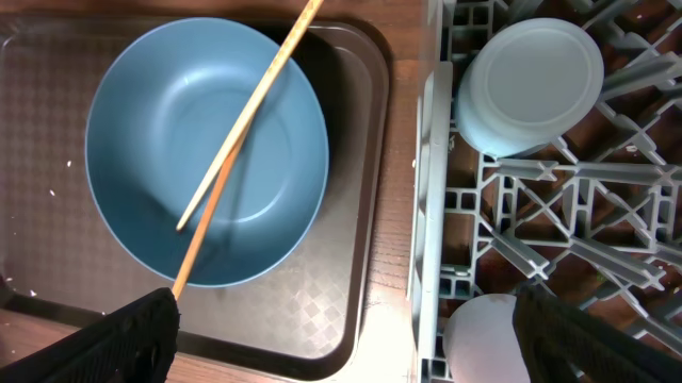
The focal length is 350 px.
Centring the small pale blue bowl at (181, 80) horizontally in the frame: does it need to travel right or left?
a: left
b: right
=> b
From the brown tray at (273, 325), is the gripper toward the left or right edge of the image?
a: right
b: left
=> a
Should the gripper be moved down or up in the picture so that it moves away from the brown tray at (273, 325)?
a: down
b: up
=> b
Should the gripper move down or up in the image to stay away from the small pale blue bowl at (181, 80)?
a: up
b: down
=> b
